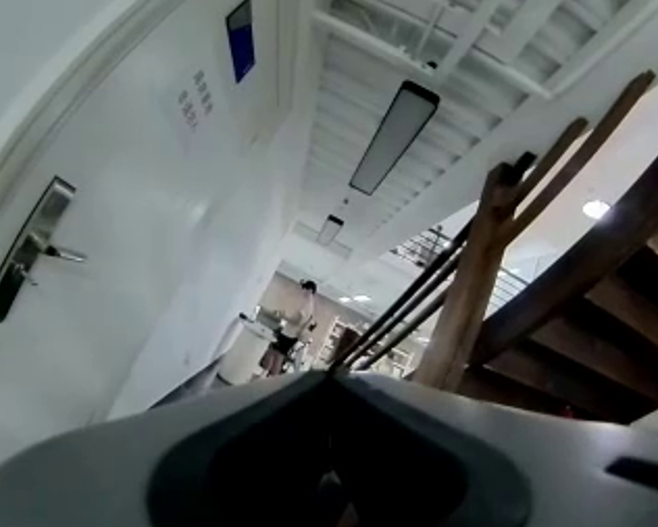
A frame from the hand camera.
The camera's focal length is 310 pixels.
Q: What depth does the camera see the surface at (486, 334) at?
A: 1.34 m
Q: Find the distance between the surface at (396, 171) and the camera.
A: 2.57 m
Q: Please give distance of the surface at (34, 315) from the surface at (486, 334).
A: 1.60 m
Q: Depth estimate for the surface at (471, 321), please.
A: 1.38 m
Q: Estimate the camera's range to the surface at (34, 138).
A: 0.38 m
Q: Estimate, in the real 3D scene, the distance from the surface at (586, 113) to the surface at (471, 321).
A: 1.05 m
